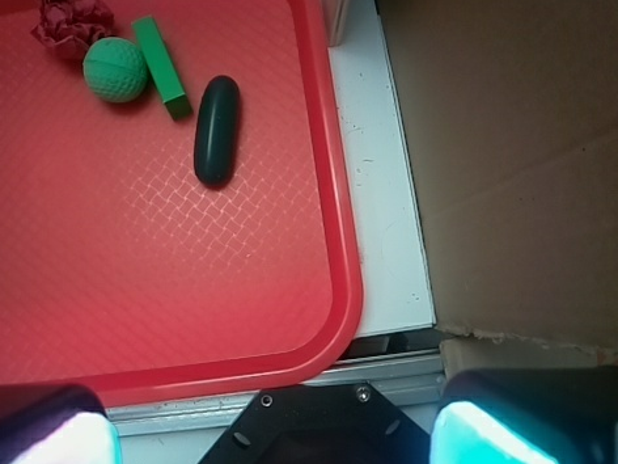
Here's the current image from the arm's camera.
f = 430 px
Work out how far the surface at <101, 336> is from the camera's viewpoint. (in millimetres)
279 mm

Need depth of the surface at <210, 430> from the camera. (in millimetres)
281 mm

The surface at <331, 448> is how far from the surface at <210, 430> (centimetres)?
9.1 cm

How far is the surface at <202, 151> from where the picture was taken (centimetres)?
28.5 cm

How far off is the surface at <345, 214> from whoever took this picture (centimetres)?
29.6 cm

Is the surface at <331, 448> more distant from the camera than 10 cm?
Yes

